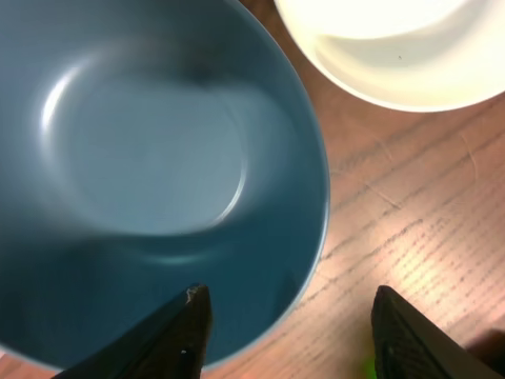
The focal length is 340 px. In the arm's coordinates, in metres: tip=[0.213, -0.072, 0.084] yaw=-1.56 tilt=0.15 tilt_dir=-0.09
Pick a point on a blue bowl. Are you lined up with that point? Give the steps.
Blue bowl: pixel (141, 164)
Going straight down, the gripper lands at: (285, 227)
Gap right in the image ≈ -0.079 m
Gap up in the image ≈ 0.022 m
Image right, in the arm's axes = (cos(yaw), sin(yaw)) = (cos(-1.56), sin(-1.56)) = (0.011, -1.000)
Image up, in the arm's axes = (-sin(yaw), cos(yaw)) = (1.000, 0.011)
Move = gap right · image right + gap up · image up = -0.079 · (0.011, -1.000) + 0.022 · (1.000, 0.011) = (0.021, 0.079) m
Target = tip + move = (0.213, -0.072) + (0.021, 0.079) = (0.234, 0.007) m
Distance to move = √(0.021² + 0.079²) = 0.082 m
Lined up (within 0.02 m)? 0.082 ≥ 0.02, so no
